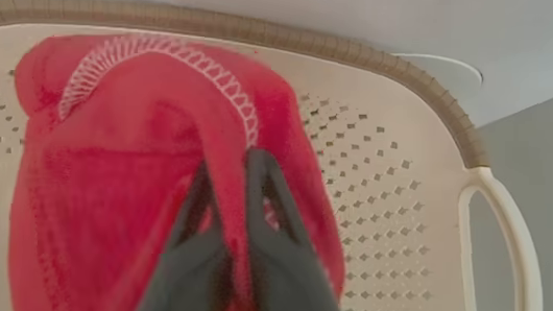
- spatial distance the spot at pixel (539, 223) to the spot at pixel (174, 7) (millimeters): 381
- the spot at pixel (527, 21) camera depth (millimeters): 287
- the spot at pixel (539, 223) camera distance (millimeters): 471
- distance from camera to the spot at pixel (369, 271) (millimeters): 282
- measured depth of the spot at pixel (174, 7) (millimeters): 266
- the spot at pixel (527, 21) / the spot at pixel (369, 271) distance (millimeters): 165
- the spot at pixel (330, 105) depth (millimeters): 292
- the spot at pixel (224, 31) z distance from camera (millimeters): 271
